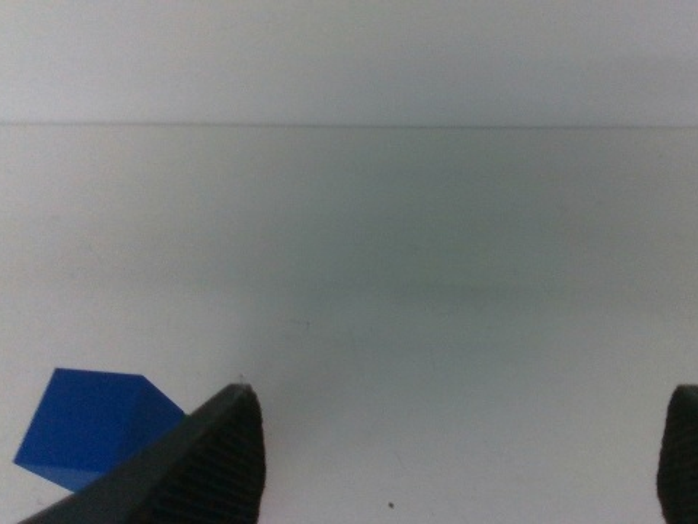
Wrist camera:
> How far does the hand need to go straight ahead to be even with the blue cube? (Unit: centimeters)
18
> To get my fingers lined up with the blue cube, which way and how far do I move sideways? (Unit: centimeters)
left: 16
